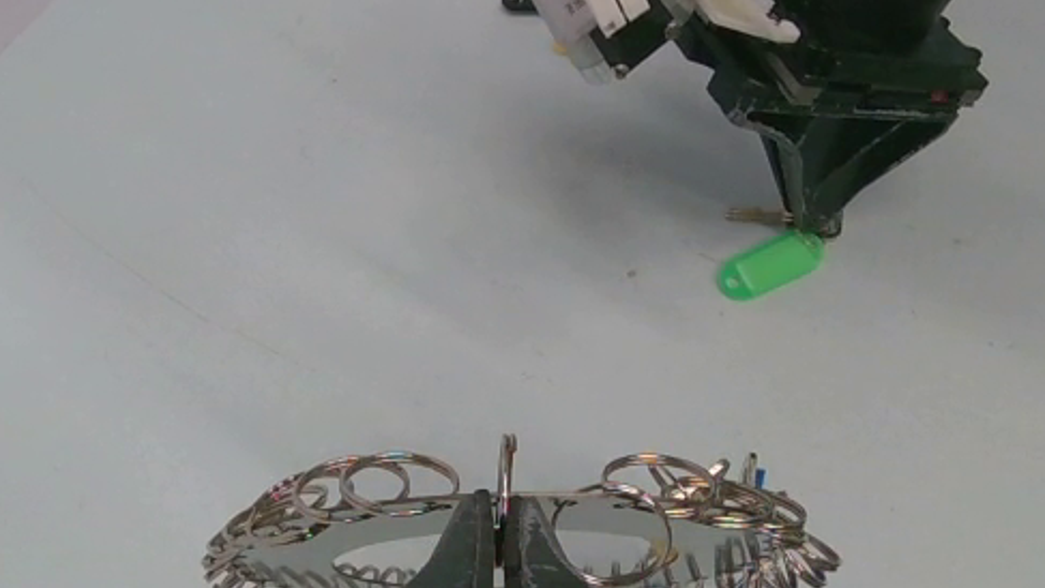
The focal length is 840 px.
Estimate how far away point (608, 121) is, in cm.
43.2
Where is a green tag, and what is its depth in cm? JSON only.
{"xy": [790, 256], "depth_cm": 38.3}
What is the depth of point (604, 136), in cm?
43.0
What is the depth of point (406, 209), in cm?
44.1
